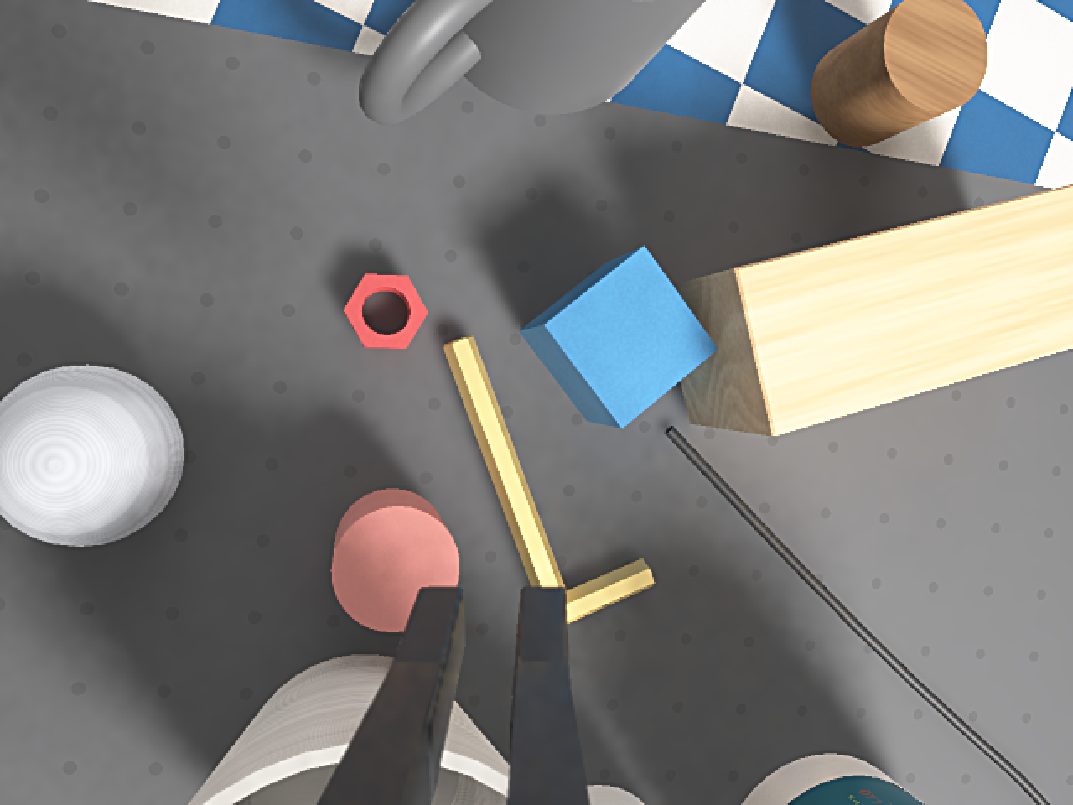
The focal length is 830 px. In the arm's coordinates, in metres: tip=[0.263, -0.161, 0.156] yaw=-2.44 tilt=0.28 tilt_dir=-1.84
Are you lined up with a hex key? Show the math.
Hex key: at (520, 493)
Going straight down, the gripper lands at: (448, 537)
Error right in the image ≈ 0.023 m
Error up in the image ≈ 0.007 m
Image right, in the arm's axes = (cos(yaw), sin(yaw)) = (cos(-2.44), sin(-2.44)) = (-0.764, -0.645)
Image up, in the arm's axes = (-sin(yaw), cos(yaw)) = (0.645, -0.764)
Move = error right × image right + error up × image up = 0.023 × (-0.764, -0.645) + 0.007 × (0.645, -0.764) = (-0.013, -0.020) m
Goal = tip + move = (0.263, -0.161) + (-0.013, -0.020) = (0.250, -0.181) m
Distance to move = √((-0.013)² + (-0.020)²) = 0.024 m
Lined up (within 0.02 m)? 0.024 ≥ 0.02, so no
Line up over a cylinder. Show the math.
Cylinder: at (391, 557)
Going straight down, the gripper lands at: (448, 537)
Error right in the image ≈ -0.014 m
Error up in the image ≈ -0.004 m
Image right, in the arm's axes = (cos(yaw), sin(yaw)) = (cos(-2.44), sin(-2.44)) = (-0.764, -0.645)
Image up, in the arm's axes = (-sin(yaw), cos(yaw)) = (0.645, -0.764)
Move = error right × image right + error up × image up = -0.014 × (-0.764, -0.645) + (-0.004) × (0.645, -0.764) = (0.008, 0.012) m
Goal = tip + move = (0.263, -0.161) + (0.008, 0.012) = (0.271, -0.149) m
Distance to move = √(0.008² + 0.012²) = 0.014 m
Lined up to begin with (within 0.02 m)? 0.014 < 0.02, so yes
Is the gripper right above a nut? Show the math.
Nut: at (403, 292)
Going straight down, the gripper lands at: (448, 537)
Error right in the image ≈ -0.009 m
Error up in the image ≈ 0.062 m
Image right, in the arm's axes = (cos(yaw), sin(yaw)) = (cos(-2.44), sin(-2.44)) = (-0.764, -0.645)
Image up, in the arm's axes = (-sin(yaw), cos(yaw)) = (0.645, -0.764)
Move = error right × image right + error up × image up = -0.009 × (-0.764, -0.645) + 0.062 × (0.645, -0.764) = (0.047, -0.042) m
Goal = tip + move = (0.263, -0.161) + (0.047, -0.042) = (0.310, -0.203) m
Distance to move = √(0.047² + (-0.042)²) = 0.063 m
Lined up (within 0.02 m)? 0.063 ≥ 0.02, so no
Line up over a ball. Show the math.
Ball: at (86, 455)
Going straight down, the gripper lands at: (448, 537)
Error right in the image ≈ -0.079 m
Error up in the image ≈ 0.025 m
Image right, in the arm's axes = (cos(yaw), sin(yaw)) = (cos(-2.44), sin(-2.44)) = (-0.764, -0.645)
Image up, in the arm's axes = (-sin(yaw), cos(yaw)) = (0.645, -0.764)
Move = error right × image right + error up × image up = -0.079 × (-0.764, -0.645) + 0.025 × (0.645, -0.764) = (0.076, 0.032) m
Goal = tip + move = (0.263, -0.161) + (0.076, 0.032) = (0.339, -0.129) m
Distance to move = √(0.076² + 0.032²) = 0.082 m
Lined up to begin with (within 0.02 m)? 0.082 ≥ 0.02, so no
